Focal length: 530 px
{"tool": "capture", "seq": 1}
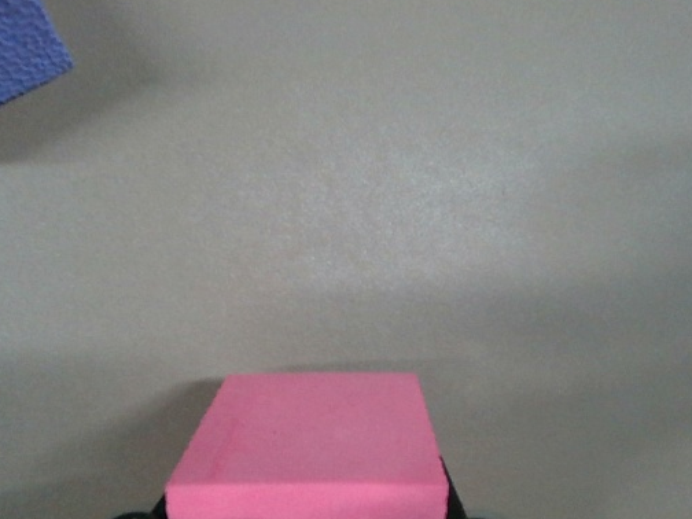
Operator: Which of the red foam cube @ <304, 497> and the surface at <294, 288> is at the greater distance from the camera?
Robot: surface at <294, 288>
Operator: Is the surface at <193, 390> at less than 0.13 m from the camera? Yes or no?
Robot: no
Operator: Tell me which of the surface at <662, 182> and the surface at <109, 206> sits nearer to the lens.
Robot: surface at <109, 206>
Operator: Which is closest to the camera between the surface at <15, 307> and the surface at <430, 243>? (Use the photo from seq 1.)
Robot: surface at <15, 307>
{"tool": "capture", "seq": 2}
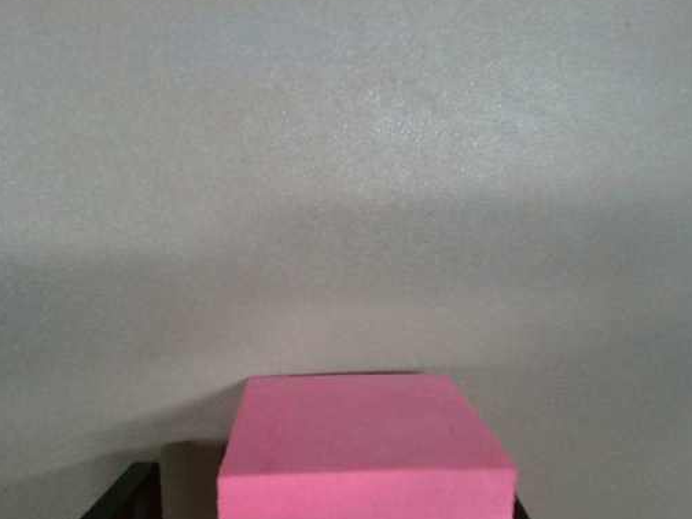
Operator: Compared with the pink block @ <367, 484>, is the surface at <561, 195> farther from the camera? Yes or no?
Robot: yes
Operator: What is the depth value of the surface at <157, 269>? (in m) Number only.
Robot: 0.150
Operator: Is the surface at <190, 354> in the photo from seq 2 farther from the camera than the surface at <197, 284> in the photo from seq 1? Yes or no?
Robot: no
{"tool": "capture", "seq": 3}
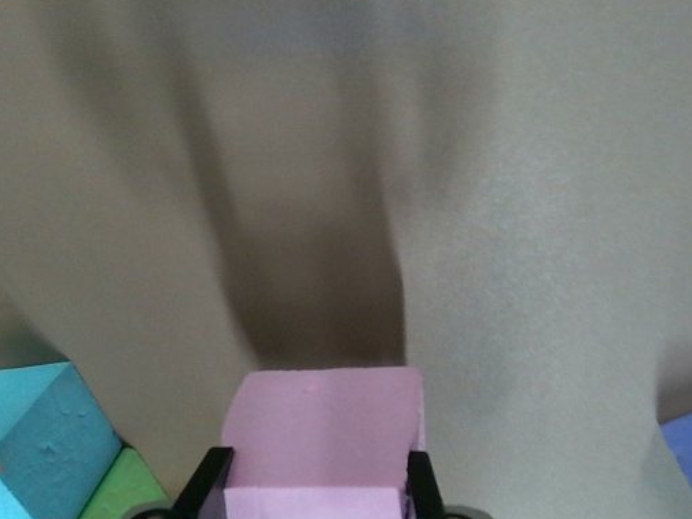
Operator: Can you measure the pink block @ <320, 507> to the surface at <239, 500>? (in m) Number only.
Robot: 0.022
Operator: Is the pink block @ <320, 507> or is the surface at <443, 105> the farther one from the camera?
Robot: surface at <443, 105>
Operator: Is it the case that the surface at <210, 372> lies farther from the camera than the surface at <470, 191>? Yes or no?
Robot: yes
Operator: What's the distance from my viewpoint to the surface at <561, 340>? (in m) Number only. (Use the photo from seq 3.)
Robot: 0.216
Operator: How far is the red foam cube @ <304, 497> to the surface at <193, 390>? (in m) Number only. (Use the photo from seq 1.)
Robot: 0.093
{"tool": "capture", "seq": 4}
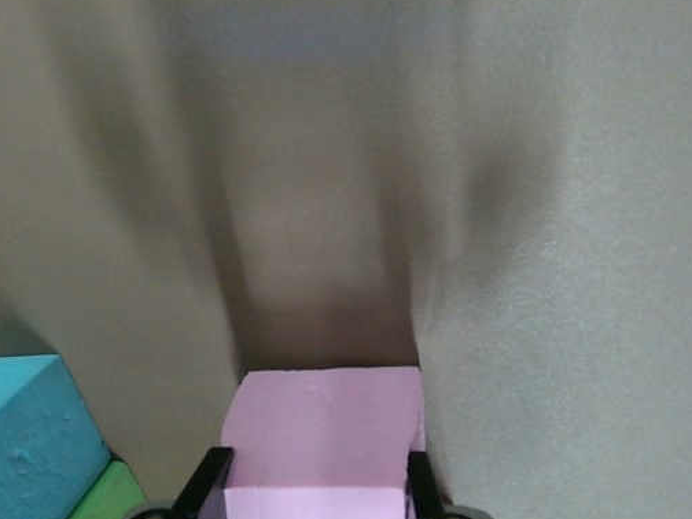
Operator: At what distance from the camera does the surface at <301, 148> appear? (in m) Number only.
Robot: 0.161
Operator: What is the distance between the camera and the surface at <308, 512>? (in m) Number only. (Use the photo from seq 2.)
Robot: 0.106
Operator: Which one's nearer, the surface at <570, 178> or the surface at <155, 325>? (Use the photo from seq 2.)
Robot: surface at <155, 325>
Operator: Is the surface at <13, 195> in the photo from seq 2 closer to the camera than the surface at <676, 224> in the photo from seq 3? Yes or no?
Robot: yes
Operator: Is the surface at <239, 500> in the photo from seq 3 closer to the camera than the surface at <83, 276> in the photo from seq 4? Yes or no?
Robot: yes
